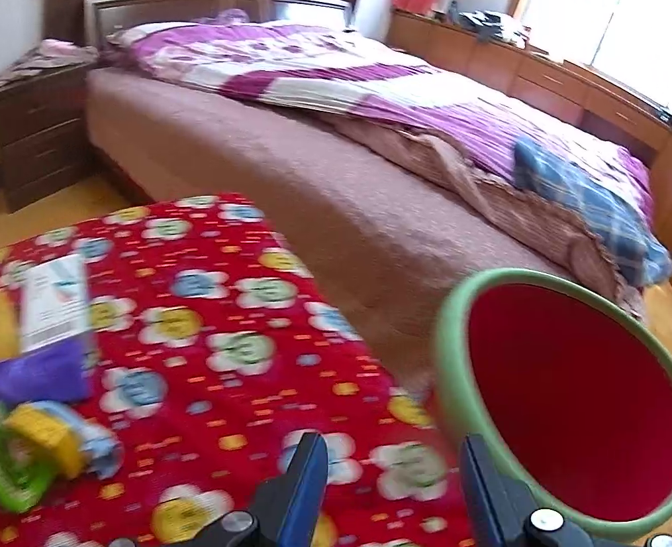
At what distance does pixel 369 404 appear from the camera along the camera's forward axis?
22.6 centimetres

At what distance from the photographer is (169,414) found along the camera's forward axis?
0.21 m

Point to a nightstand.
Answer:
(40, 134)

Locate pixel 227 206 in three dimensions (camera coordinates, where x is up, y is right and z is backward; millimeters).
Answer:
(67, -106, -386)

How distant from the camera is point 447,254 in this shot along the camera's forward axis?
604 mm

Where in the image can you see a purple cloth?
[40,376]

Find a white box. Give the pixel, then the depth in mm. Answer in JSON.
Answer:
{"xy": [56, 303], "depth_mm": 231}

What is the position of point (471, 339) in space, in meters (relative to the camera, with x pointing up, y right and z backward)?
(-0.055, 0.116, -0.331)

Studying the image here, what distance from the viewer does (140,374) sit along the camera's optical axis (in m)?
0.22

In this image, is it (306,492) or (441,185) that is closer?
(306,492)

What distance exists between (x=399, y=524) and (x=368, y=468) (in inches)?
1.34

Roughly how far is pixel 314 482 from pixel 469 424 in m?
0.14

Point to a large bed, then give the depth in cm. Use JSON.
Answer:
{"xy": [337, 167], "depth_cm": 77.0}

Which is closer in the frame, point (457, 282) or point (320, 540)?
point (320, 540)

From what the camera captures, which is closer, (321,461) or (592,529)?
(321,461)

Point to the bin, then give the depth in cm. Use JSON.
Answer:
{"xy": [576, 406], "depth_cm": 36.0}

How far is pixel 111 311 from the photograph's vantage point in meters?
0.26

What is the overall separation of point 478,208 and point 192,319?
55.4 cm

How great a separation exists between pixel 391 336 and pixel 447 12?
10.306 ft

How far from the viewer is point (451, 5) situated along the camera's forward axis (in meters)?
2.74

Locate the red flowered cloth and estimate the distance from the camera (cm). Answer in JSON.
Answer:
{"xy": [218, 406], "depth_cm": 21.5}

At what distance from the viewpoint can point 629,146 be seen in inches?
82.43

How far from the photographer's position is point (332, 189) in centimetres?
71.5
